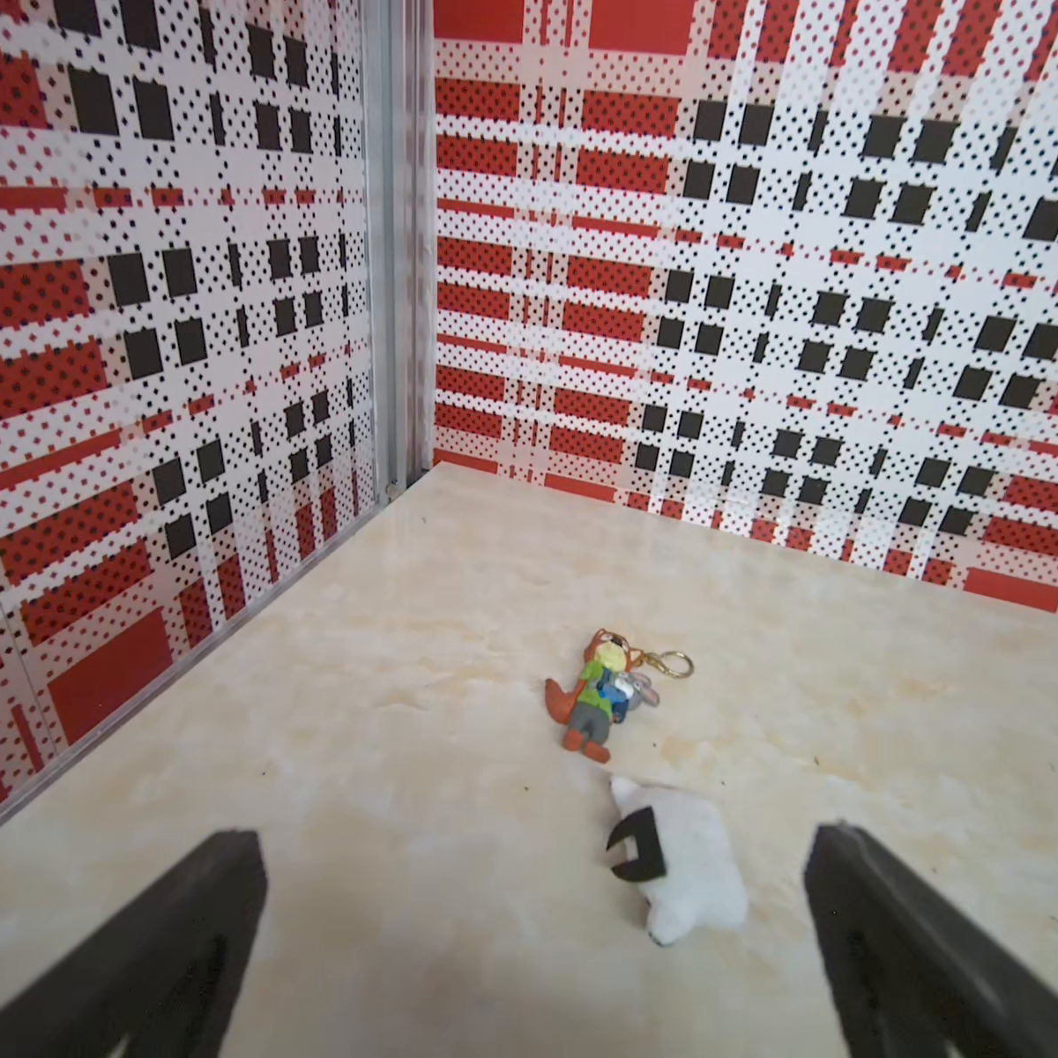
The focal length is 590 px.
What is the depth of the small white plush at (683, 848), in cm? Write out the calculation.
Actual size ≈ 4.6 cm
Opposite edges: (614, 871), (727, 835)
Apparent size = √((727 − 614)² + (871 − 835)²) = 119 px
Distance = focal length × actual size ÷ apparent size = 590 × 4.6 ÷ 119 = 22.8 cm
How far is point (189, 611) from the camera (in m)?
0.374
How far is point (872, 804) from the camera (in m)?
0.279
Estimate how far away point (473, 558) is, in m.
0.418
